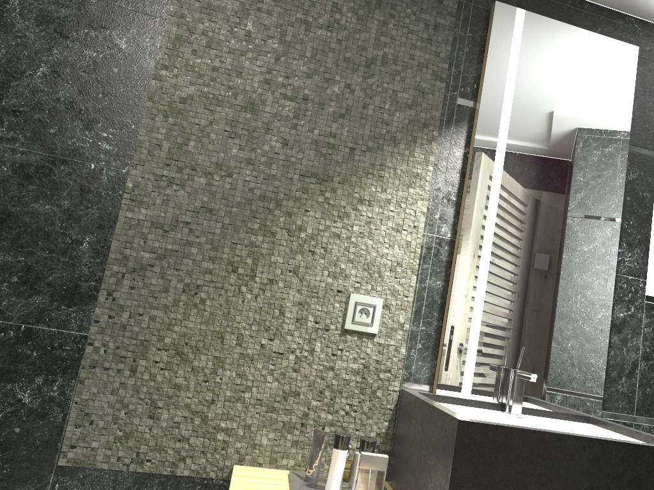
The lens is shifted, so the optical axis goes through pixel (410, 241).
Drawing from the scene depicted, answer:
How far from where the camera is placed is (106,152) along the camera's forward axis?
73.7 inches

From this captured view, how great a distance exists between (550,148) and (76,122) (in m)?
1.73

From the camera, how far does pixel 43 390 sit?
68.5 inches

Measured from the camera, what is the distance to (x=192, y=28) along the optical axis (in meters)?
1.99

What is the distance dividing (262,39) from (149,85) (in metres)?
0.43

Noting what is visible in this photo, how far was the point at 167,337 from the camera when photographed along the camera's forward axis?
1845 millimetres

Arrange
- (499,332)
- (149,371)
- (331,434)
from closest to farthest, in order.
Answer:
(149,371), (331,434), (499,332)

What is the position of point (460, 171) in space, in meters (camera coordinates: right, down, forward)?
(0.20, -0.27, 2.19)

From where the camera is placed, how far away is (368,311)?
2.02m

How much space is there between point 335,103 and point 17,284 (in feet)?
3.96

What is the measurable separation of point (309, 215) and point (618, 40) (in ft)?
5.02

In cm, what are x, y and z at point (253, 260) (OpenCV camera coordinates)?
(-55, 7, 195)

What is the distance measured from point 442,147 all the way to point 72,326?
1421 millimetres

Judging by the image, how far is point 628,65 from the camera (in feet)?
7.88

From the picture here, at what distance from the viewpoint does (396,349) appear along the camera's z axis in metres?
2.03

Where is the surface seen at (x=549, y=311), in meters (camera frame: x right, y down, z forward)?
(0.54, 0.27, 2.16)

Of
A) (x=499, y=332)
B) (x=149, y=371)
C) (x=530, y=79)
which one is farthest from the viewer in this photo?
(x=530, y=79)

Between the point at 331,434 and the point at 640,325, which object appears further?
the point at 640,325

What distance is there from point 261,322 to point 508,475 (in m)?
0.96

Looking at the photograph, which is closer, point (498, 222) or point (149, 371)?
point (149, 371)

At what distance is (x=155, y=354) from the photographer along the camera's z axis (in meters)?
1.83

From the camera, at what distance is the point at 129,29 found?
6.36 ft

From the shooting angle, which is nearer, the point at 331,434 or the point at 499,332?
the point at 331,434
